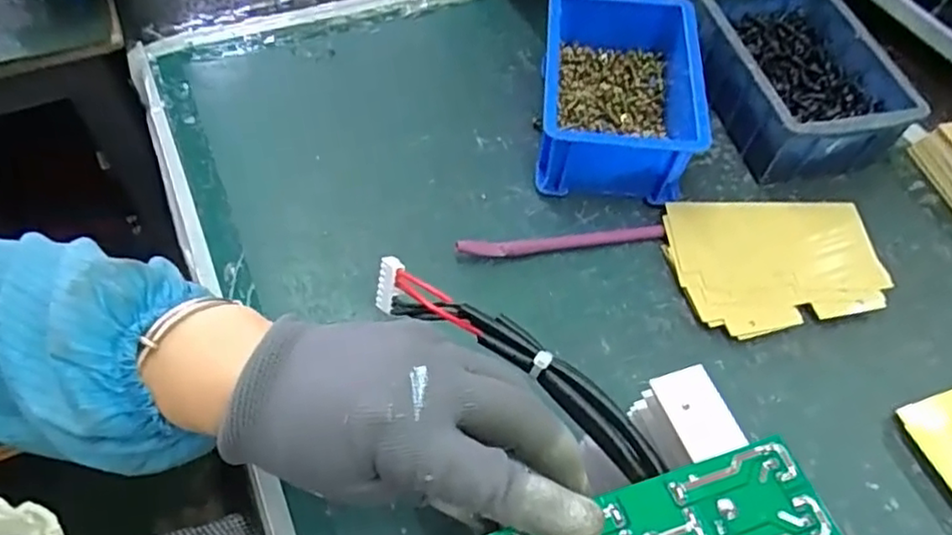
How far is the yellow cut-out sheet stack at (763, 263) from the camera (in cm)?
39.6
